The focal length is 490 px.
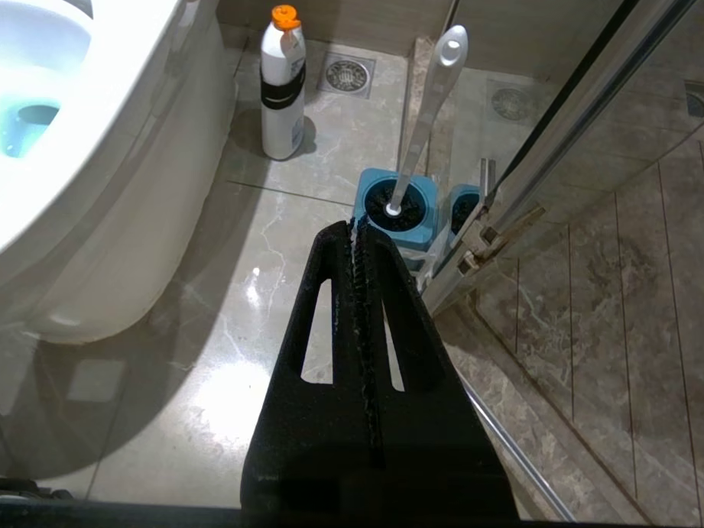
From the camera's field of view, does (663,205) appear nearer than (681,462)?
No

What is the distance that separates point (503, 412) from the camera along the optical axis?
0.674 metres

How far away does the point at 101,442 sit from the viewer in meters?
0.630

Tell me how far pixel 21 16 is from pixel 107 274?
29.5 centimetres

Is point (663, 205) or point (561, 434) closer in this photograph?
point (561, 434)

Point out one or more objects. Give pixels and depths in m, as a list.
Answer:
- white bottle (280, 82): 0.684 m

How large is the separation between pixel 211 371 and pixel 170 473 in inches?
5.59

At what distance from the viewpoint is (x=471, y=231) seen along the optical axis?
46.5cm

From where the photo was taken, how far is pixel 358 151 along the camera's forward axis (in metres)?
0.879

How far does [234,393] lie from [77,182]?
41.8 centimetres

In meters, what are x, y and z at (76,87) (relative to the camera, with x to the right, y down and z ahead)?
(-0.218, -0.140, 0.367)

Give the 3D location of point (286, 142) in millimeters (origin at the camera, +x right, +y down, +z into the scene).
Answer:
(-110, -201, 806)

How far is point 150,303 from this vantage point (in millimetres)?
699

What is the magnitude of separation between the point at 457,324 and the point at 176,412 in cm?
41.2

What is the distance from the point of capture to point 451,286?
54.8 cm

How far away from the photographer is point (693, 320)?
807 millimetres

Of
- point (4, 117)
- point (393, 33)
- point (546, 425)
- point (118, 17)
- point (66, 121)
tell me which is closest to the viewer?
point (66, 121)

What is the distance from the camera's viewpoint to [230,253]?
2.500 ft
